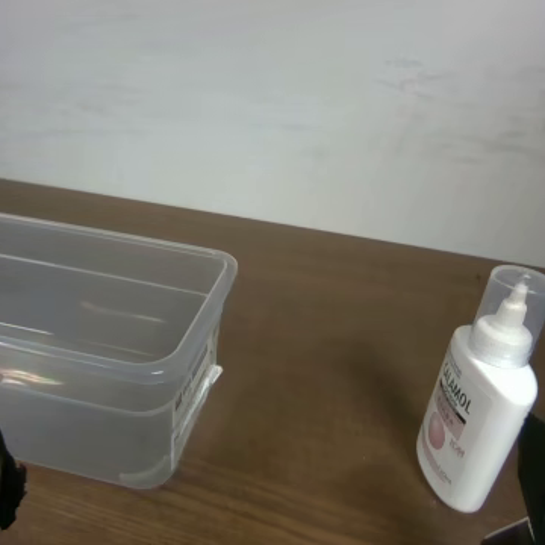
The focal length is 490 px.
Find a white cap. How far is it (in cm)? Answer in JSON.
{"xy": [523, 289], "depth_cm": 23.3}
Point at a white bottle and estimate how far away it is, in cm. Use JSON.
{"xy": [485, 392], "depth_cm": 24.1}
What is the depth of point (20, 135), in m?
0.677
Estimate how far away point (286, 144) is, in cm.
58.7
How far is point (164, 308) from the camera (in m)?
0.362
